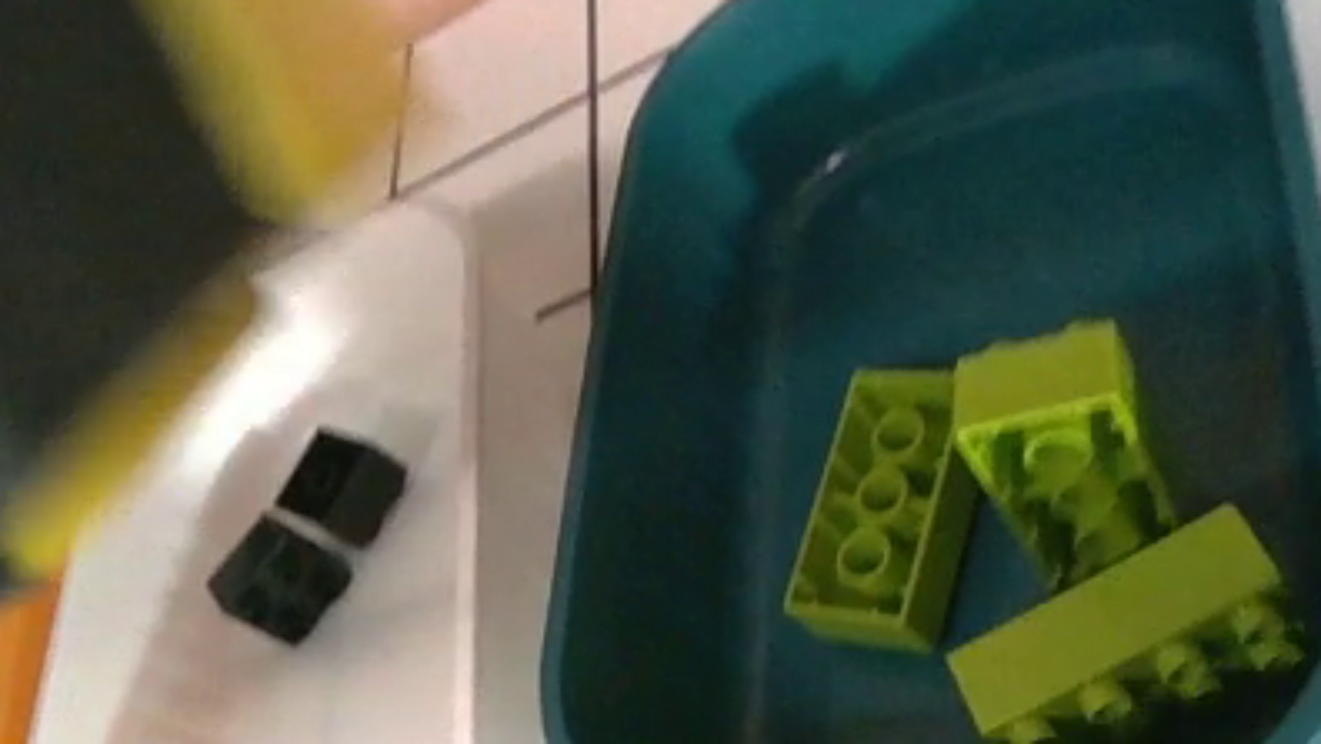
Input: Find the true width of the lime green brick at 1185,612.
(a) 1.7 cm (b) 4.7 cm (c) 2.8 cm
Output: (c)
Input: Can u tell how long the lime green brick at 1185,612 is
(a) 3.4 cm (b) 6.3 cm
Output: (b)
Input: Looking at this photo, is the lime green brick at 1185,612 or the dark teal tray farther from where the picture was taken?
(a) the dark teal tray (b) the lime green brick
Output: (a)
